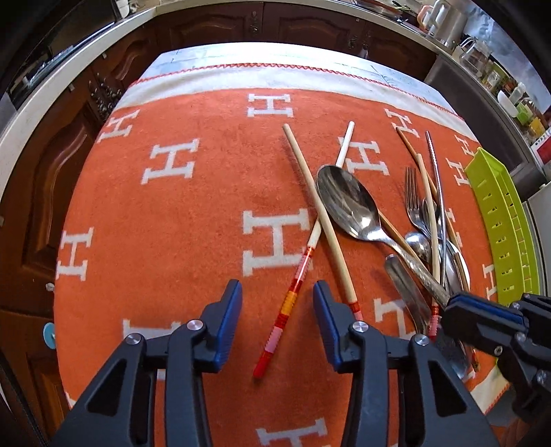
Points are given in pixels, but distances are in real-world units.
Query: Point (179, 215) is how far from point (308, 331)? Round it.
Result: 12 cm
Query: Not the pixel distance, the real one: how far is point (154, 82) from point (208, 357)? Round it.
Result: 32 cm
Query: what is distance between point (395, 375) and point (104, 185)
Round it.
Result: 29 cm
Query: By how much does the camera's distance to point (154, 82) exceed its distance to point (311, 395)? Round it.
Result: 10 cm
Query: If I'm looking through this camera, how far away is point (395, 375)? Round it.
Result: 11 cm
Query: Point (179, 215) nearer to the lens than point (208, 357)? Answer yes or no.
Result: no
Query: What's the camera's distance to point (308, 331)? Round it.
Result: 12 cm
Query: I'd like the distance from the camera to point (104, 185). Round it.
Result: 14 cm
